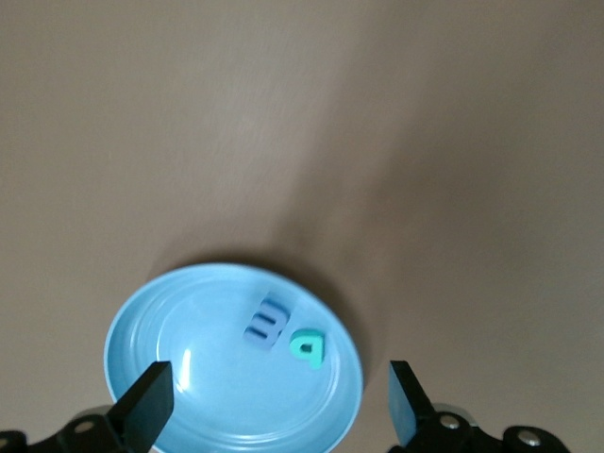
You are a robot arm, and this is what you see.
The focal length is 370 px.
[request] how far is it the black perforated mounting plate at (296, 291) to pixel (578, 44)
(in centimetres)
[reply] can't see any black perforated mounting plate
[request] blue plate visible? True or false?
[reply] true
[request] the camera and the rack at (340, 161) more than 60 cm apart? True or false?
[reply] no rack in this image
